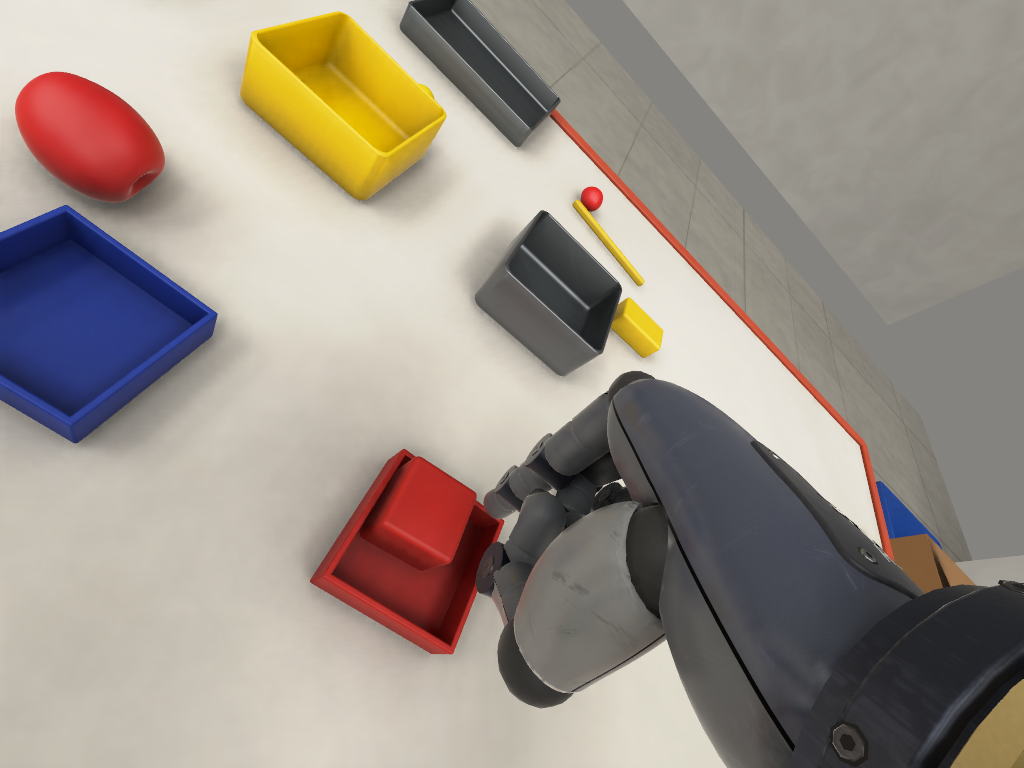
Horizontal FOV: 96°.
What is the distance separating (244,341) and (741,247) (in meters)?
3.898

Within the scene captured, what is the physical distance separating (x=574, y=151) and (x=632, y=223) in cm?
11.5

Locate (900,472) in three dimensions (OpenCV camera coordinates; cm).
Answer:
(298.4, 68.0, 352.6)

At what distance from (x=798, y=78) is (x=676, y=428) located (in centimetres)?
601.5

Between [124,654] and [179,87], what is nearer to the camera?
[124,654]

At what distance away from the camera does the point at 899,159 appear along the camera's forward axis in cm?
467.6

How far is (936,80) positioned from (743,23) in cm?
181.3

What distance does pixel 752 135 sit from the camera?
194.88 inches

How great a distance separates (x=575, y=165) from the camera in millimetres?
558

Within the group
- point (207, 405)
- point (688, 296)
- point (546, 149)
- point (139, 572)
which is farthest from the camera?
point (688, 296)

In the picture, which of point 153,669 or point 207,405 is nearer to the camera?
point 153,669

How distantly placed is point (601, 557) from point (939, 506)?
5177 mm

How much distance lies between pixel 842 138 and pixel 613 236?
580.0cm

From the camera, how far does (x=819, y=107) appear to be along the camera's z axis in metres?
4.607

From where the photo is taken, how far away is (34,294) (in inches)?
7.59

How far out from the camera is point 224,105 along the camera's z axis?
292 millimetres

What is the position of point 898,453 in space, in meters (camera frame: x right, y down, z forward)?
(3.123, 0.562, 3.709)

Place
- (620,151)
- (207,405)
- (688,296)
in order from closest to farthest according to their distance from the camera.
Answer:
(207,405) → (688,296) → (620,151)

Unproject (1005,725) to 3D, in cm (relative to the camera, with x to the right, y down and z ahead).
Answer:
(4.7, 3.3, 4.4)

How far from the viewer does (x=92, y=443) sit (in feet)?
0.611

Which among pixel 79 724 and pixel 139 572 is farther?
pixel 139 572

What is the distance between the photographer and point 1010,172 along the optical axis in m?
4.463

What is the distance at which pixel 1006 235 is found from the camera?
4.808 m
